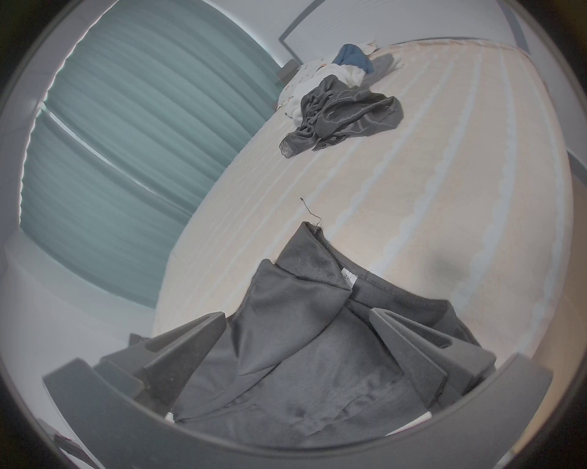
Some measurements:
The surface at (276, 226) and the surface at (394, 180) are 0.208 metres apart.
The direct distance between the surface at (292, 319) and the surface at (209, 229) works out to 0.581 metres.
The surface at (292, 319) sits 0.175 metres from the camera.
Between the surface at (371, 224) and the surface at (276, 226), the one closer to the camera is the surface at (371, 224).
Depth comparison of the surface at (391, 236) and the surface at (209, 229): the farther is the surface at (209, 229).
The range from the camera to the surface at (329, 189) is 0.248 metres.
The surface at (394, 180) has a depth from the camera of 0.175 metres.
